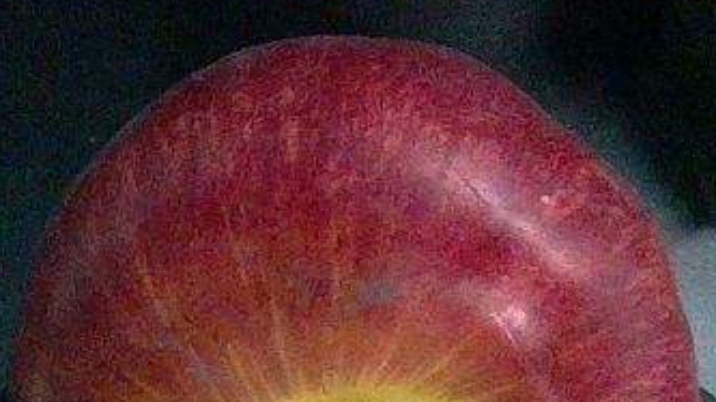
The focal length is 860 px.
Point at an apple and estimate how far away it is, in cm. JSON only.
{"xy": [355, 368], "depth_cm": 7.3}
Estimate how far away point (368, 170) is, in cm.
7.2
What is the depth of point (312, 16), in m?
0.153
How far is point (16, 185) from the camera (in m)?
0.163
